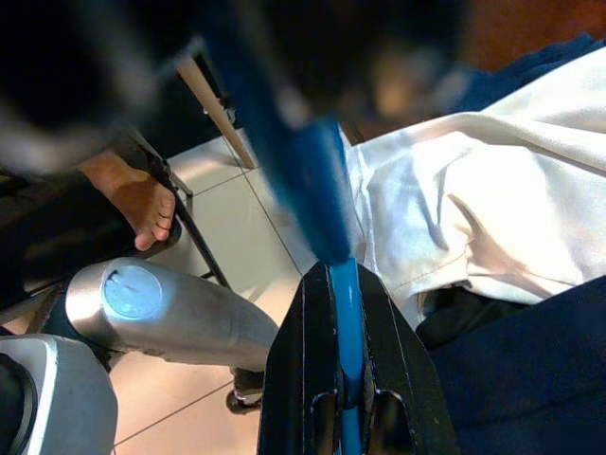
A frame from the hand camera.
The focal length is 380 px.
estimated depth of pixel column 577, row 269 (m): 0.172
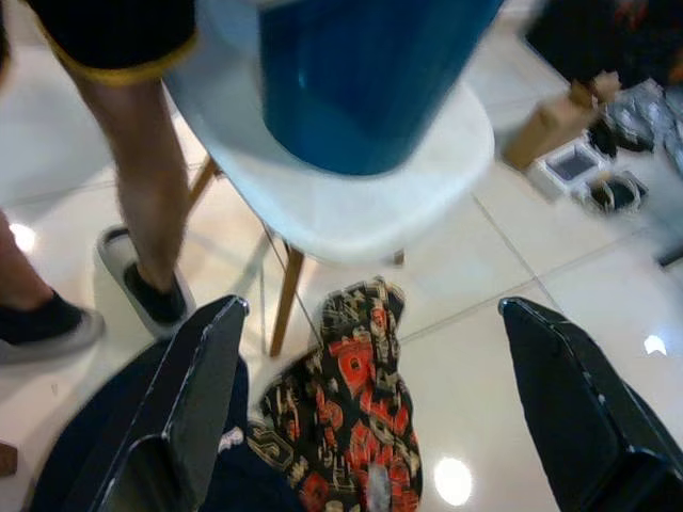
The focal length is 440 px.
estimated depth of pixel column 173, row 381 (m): 0.074
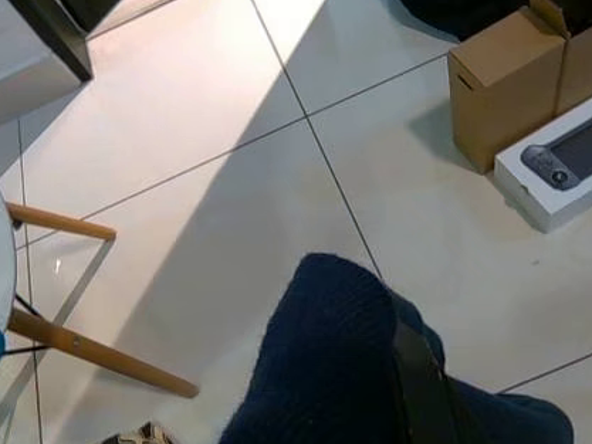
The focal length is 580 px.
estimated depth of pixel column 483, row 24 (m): 0.929
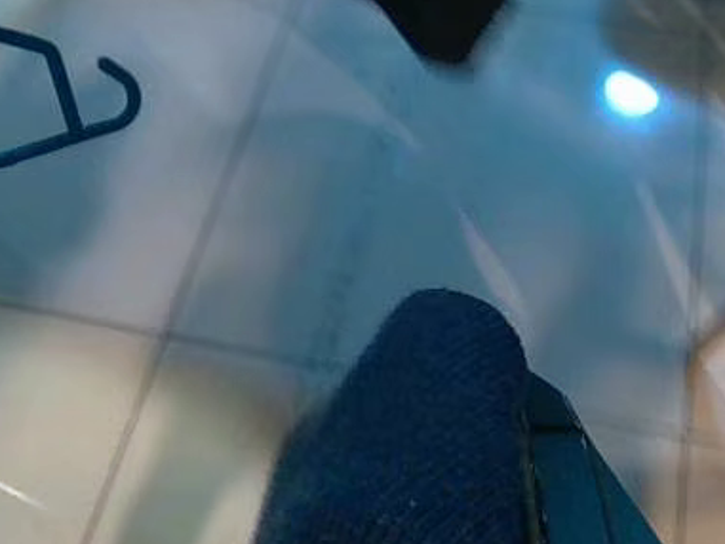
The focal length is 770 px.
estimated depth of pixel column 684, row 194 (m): 0.880
